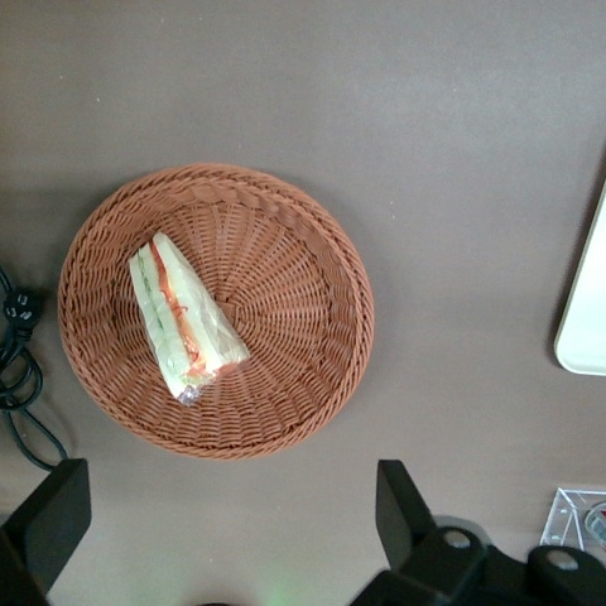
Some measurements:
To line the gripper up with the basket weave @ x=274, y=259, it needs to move 0.6 inches right.
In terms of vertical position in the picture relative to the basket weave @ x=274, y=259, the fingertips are further down.
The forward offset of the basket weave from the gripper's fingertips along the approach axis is 12.7 inches.
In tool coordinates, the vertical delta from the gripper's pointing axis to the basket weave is 1.9 inches up.
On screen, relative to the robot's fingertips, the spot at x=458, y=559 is lower.
